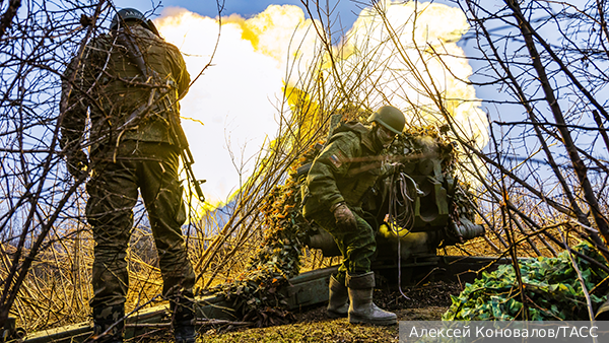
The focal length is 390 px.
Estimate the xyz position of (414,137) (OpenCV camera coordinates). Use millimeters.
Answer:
(1470, -454, 5258)

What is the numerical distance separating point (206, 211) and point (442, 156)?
3.20m

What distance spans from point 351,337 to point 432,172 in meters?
2.59

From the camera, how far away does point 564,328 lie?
216 centimetres

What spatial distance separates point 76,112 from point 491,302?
267 centimetres

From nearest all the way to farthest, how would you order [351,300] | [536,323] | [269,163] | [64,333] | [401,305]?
[536,323], [64,333], [351,300], [401,305], [269,163]

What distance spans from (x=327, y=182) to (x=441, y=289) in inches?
95.0

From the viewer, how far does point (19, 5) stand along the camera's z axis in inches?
50.3

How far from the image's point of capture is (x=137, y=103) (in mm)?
2193

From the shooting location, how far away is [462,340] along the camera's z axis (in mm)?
2381

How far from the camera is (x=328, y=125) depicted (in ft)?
18.0

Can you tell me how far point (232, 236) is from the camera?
5.23 metres

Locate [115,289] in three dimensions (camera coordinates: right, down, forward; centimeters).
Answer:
(-122, 76, 254)

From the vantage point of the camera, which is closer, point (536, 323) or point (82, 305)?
point (536, 323)

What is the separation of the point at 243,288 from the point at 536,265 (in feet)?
8.21

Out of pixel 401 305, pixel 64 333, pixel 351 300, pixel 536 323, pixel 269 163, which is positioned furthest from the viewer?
pixel 269 163

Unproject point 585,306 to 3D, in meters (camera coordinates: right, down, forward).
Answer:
(1.63, 0.79, 2.28)

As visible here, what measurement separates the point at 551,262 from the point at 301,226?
254cm

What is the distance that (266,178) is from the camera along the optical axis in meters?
5.22

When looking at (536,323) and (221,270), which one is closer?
(536,323)

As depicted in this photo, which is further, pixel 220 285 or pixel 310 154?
pixel 310 154

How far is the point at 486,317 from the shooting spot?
7.73 feet

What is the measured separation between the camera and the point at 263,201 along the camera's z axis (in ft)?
16.7
